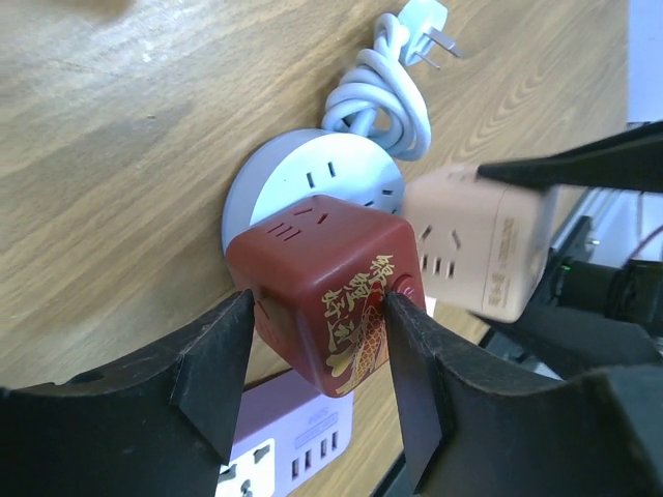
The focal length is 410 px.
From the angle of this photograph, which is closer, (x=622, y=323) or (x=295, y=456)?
(x=622, y=323)

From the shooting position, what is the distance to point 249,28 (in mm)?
187

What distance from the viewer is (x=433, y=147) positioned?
0.294 meters

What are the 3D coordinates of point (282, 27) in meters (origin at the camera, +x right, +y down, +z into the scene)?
(-0.026, -0.112, 0.198)

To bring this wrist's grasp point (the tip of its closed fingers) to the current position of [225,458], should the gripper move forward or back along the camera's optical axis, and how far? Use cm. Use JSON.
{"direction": "back", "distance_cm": 3.7}

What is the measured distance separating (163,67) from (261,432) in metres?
0.167

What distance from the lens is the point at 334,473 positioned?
0.291 m

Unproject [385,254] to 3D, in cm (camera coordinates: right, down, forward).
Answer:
(1.8, 0.0, 14.1)

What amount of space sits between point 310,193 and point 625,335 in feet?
0.486

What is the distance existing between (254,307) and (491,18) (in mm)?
297

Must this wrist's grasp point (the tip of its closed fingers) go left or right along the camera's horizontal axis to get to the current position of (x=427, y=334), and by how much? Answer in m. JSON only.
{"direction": "right", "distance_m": 0.029}

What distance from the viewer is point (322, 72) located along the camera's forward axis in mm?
219

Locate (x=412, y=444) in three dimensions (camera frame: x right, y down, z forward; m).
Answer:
(0.020, 0.049, 0.104)

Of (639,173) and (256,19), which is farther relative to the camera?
(256,19)

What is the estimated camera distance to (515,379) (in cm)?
7.0

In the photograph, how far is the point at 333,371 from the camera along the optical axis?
140 millimetres

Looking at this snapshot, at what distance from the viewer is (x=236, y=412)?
0.411ft

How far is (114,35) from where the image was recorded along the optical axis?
153 millimetres

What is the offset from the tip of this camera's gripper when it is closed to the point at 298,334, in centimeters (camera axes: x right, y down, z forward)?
(-0.6, 1.0, -1.8)

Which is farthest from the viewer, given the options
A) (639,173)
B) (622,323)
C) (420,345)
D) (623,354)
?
(622,323)

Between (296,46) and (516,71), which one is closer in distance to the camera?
(296,46)

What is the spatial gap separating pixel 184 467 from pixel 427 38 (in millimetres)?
243

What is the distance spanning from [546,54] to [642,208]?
47.6 centimetres

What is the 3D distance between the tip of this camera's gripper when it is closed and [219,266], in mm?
73

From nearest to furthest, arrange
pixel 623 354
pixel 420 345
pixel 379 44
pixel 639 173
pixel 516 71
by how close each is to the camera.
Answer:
1. pixel 420 345
2. pixel 639 173
3. pixel 623 354
4. pixel 379 44
5. pixel 516 71

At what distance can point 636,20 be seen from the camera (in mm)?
529

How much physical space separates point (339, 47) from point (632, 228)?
70.4cm
